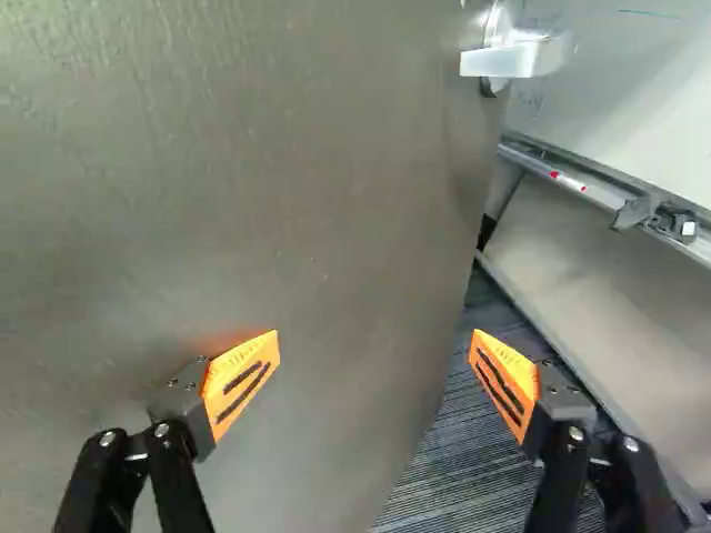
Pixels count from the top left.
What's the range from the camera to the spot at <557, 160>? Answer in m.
0.818 m
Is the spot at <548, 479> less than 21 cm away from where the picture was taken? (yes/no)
Yes
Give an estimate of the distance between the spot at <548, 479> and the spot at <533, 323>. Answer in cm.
119.3 cm
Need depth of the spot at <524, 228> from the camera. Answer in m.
1.175 m
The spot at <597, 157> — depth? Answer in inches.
27.3 in
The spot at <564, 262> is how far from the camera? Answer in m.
0.975 m
